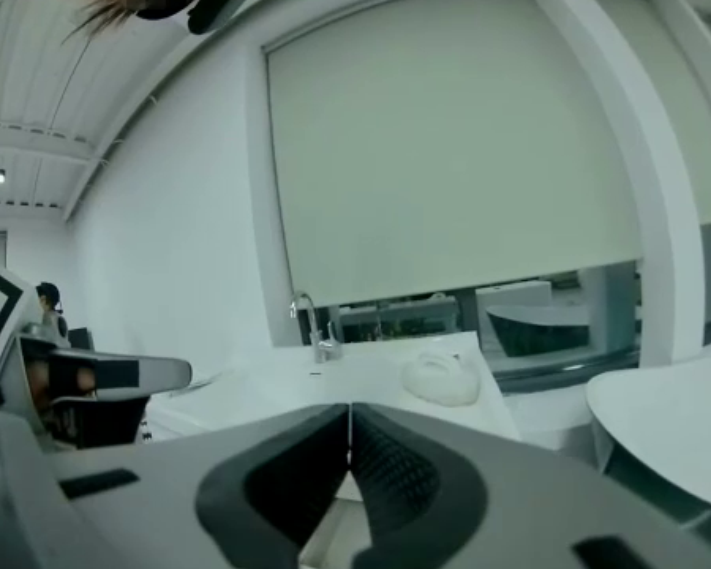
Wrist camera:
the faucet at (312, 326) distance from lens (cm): 80.5
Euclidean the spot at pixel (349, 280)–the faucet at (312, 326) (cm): 29.6
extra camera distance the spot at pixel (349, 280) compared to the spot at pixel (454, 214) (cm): 15.9
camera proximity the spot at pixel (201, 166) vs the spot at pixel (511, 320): spot at pixel (201, 166)
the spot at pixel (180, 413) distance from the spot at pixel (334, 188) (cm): 97.9
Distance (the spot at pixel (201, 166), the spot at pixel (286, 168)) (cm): 47.6
